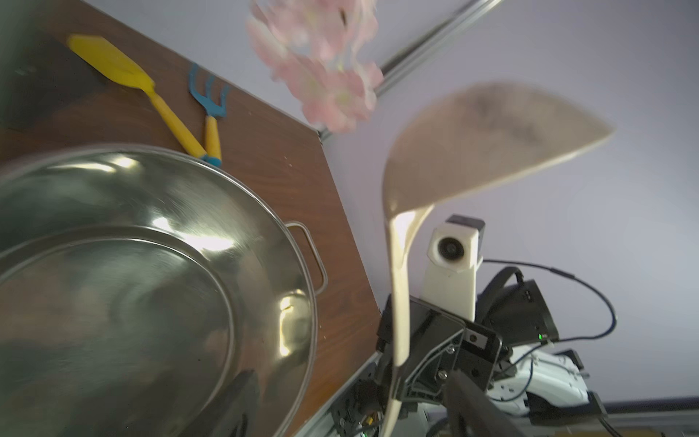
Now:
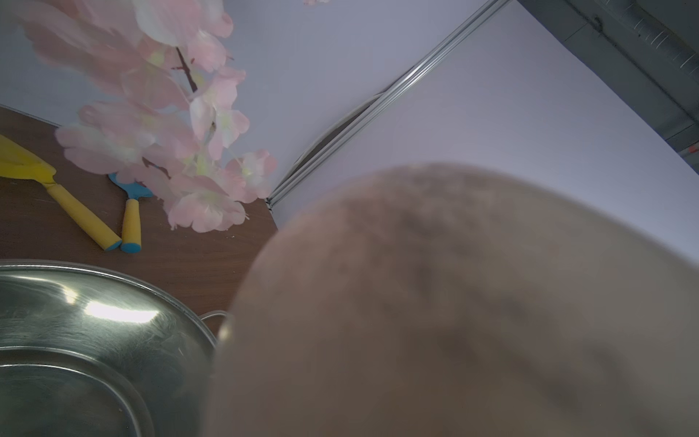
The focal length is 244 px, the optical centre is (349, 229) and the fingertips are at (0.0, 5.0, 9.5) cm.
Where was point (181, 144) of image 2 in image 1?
[327, 43]
